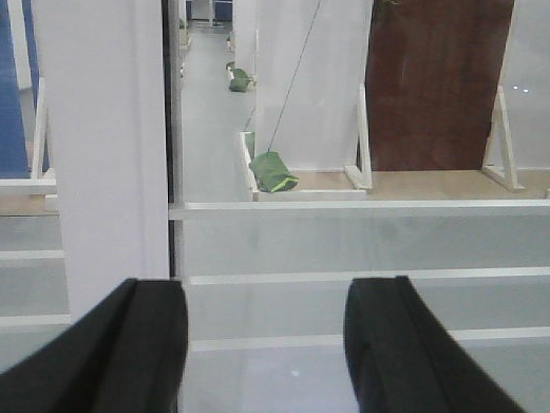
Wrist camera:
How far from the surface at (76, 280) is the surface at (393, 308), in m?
0.358 m
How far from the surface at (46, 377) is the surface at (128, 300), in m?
0.026 m
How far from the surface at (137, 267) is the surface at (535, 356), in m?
0.379 m
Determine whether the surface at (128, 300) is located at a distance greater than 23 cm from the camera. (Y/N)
N
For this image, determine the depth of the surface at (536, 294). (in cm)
48.3 cm
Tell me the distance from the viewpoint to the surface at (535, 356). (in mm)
510 mm
